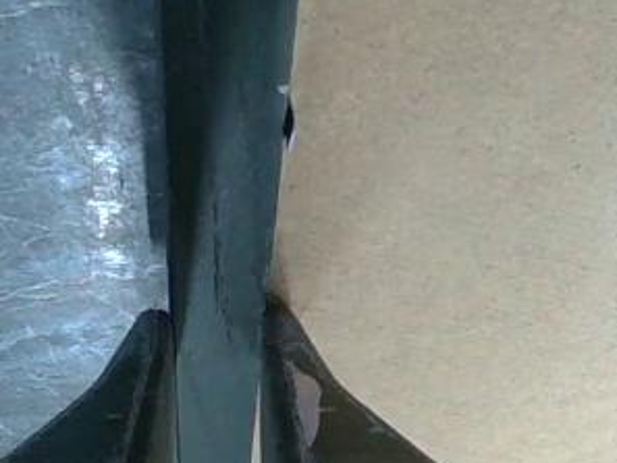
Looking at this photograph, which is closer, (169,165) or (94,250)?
(169,165)

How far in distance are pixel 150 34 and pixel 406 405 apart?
0.354 ft

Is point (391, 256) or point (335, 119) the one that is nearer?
point (335, 119)

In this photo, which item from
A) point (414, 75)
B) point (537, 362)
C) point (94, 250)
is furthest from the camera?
point (537, 362)

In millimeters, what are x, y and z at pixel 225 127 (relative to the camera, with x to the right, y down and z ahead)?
(-11, -14, 118)

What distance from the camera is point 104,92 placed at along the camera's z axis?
0.388 ft

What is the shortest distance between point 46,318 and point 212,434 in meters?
0.04

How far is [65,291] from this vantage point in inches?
6.09

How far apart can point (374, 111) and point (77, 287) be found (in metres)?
0.06

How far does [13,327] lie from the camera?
0.532 ft

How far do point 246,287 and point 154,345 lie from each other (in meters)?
0.03

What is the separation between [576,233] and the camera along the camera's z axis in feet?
0.49

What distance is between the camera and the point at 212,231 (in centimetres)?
13.3

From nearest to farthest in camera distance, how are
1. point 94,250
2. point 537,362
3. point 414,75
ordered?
point 414,75
point 94,250
point 537,362

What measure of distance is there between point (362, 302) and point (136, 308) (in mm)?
41

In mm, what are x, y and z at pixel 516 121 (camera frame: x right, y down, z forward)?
(28, -15, 126)

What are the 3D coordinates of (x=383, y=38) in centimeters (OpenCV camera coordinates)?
(0.9, -2.4, 11.2)

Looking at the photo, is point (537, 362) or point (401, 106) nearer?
point (401, 106)

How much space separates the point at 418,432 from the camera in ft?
0.66

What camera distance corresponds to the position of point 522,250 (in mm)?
150

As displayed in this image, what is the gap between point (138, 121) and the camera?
0.404 ft

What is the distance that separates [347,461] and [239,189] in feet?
0.17

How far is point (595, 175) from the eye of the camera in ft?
0.45
